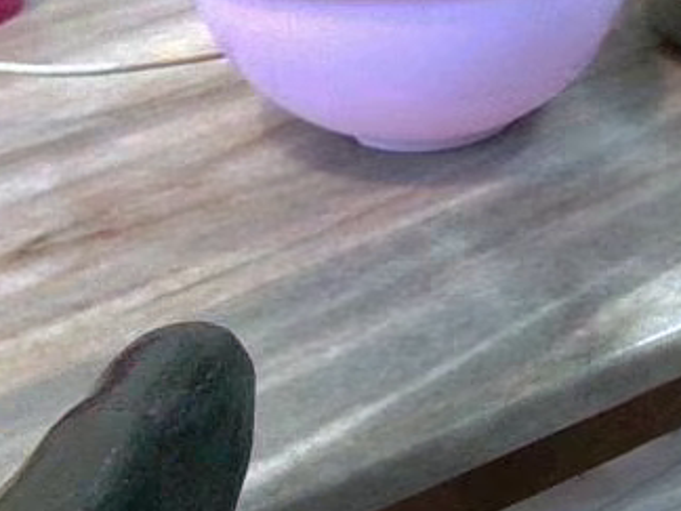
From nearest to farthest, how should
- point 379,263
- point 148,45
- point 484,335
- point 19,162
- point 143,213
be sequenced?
point 484,335 < point 379,263 < point 143,213 < point 19,162 < point 148,45

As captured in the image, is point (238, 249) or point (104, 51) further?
point (104, 51)

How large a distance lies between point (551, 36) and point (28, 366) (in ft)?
0.519

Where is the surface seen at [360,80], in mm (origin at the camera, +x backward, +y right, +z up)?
(-235, 6, 47)

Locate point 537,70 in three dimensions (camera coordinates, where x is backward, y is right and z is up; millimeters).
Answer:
(-238, 55, 52)

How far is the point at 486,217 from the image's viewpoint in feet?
0.786

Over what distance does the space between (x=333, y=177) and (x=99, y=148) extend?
8.8cm

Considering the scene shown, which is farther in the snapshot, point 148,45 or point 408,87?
point 148,45

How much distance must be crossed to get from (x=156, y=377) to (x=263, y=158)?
8.10 inches

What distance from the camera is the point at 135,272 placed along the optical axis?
0.242 meters

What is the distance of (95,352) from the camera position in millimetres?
216

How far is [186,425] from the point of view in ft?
0.262

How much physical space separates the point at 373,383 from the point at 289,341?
2.6cm

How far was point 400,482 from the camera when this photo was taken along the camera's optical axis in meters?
0.181

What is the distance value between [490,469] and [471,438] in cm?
1.4

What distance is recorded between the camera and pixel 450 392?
0.187m

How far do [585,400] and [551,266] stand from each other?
1.64 inches

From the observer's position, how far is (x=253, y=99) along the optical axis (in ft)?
1.052

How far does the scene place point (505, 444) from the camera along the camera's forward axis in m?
0.187

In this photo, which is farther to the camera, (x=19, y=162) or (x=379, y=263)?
(x=19, y=162)

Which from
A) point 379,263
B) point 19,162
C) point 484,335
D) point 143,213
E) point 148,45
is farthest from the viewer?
point 148,45

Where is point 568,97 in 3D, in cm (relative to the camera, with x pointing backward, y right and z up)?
(-29.1, 7.9, 5.5)

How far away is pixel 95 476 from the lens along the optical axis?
68 mm
